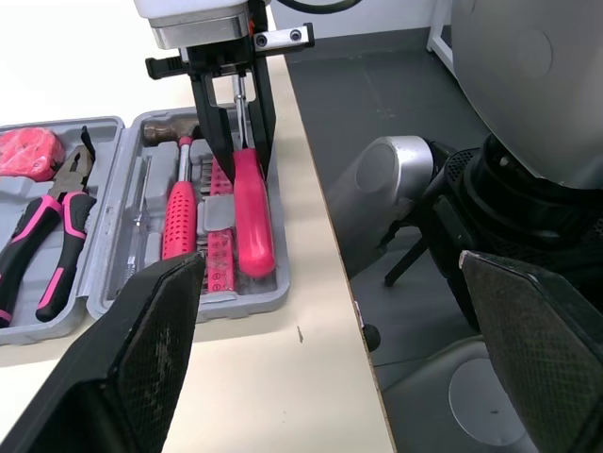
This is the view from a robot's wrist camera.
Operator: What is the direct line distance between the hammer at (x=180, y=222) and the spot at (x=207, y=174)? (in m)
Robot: They're about 0.054 m apart.
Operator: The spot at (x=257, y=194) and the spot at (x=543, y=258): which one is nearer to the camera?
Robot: The spot at (x=257, y=194) is nearer the lens.
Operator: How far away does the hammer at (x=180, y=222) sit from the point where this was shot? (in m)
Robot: Looks like 0.249 m.
